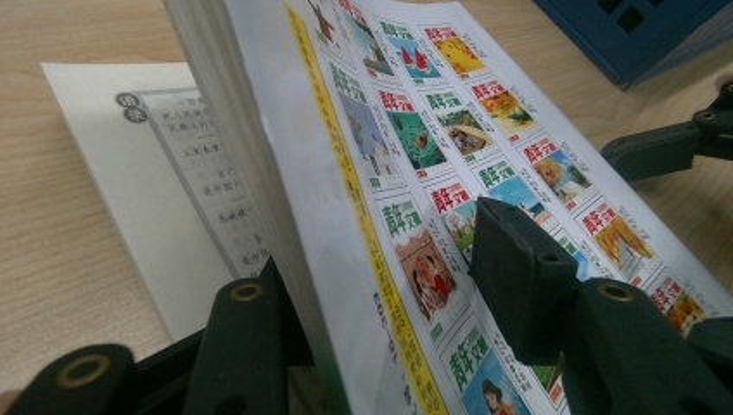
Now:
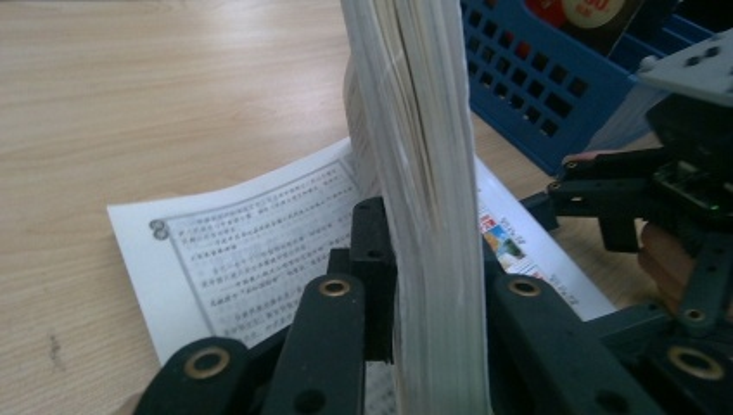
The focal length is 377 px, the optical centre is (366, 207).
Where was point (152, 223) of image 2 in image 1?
[120, 98]
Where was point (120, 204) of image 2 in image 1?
[60, 65]
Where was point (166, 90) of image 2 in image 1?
out of view
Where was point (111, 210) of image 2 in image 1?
[49, 71]
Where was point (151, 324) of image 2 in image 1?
[132, 245]
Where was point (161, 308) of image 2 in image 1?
[146, 223]
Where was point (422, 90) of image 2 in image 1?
out of view
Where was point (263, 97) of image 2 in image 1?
out of view
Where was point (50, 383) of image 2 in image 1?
out of view
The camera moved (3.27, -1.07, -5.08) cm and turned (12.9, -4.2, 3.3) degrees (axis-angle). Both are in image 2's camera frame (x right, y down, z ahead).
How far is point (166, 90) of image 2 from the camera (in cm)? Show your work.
Match in image 1: out of view, so can't triangulate
Estimated depth: about 25.7 cm
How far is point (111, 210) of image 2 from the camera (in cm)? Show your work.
Match in image 1: (49, 71)
Lens distortion: small
With the camera's turn undone = (49, 71) rotated by (-12.9, 4.2, -3.3) degrees = (102, 181)
Shift in y = 181 - 210 = -29 px
Pixels from centre = 181 - 207 = -26 px
Depth = (focal length * move down - pixels from centre * move ahead) / shift = (377 * (-1.07) - (-26) * (-5.08)) / (-29) = (-403.39 - 132.08) / (-29) = -535.47 / (-29) = 18.5 cm
